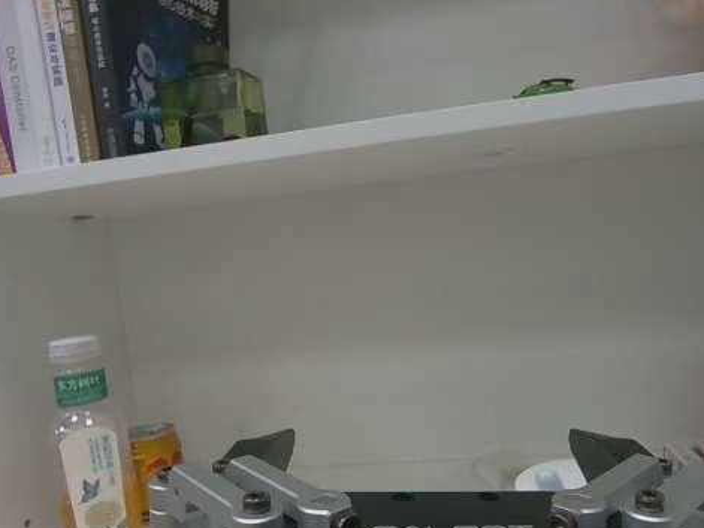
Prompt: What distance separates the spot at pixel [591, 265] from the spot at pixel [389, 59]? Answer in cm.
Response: 31.6 centimetres.

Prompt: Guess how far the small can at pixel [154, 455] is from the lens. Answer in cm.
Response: 59.5 centimetres.

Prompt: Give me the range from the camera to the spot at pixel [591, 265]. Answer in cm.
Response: 61.7 centimetres.

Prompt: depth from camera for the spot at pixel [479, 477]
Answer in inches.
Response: 23.5 inches.

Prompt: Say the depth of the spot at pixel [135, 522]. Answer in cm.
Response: 53.7 centimetres.

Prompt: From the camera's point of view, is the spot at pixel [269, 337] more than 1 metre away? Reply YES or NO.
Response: NO.

